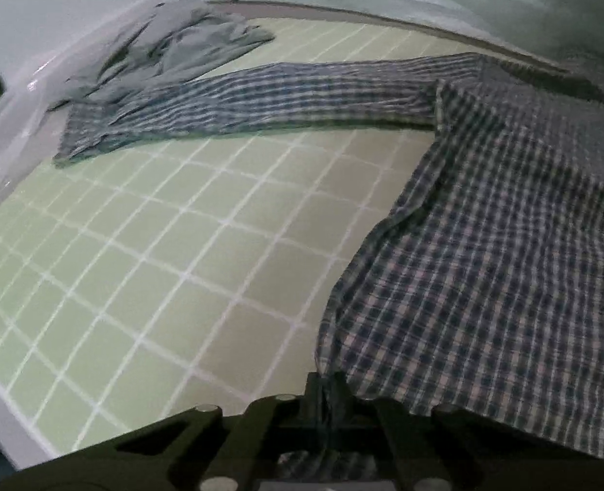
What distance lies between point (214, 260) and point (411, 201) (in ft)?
0.403

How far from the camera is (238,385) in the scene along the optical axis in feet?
0.496

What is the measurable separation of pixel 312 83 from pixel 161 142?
148mm

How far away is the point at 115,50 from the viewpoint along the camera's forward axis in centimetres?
40.5

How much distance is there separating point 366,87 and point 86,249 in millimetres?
269

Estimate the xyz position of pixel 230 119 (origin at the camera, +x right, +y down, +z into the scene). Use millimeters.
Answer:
(-65, -113, 303)

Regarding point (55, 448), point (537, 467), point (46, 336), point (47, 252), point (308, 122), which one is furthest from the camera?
point (308, 122)

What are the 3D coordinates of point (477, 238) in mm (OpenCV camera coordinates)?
(103, -5, 193)

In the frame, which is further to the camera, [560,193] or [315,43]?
[315,43]

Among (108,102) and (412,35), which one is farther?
(412,35)

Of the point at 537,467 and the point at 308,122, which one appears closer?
the point at 537,467

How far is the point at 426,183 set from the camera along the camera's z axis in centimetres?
22.1

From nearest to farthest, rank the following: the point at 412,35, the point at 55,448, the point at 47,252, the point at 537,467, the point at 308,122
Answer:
the point at 537,467, the point at 55,448, the point at 47,252, the point at 308,122, the point at 412,35

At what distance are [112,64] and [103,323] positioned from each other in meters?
0.414

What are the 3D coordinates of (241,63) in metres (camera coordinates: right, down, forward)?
(-0.082, -0.234, 0.413)

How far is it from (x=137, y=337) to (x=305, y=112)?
225mm

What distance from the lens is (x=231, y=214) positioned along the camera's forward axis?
0.738ft

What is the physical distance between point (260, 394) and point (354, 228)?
10.8 cm

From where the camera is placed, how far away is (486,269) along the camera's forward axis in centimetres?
17.7

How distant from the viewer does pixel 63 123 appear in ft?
1.285

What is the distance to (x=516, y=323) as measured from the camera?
157 mm

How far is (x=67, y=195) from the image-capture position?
27.1cm

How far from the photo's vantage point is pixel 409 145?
0.262 meters
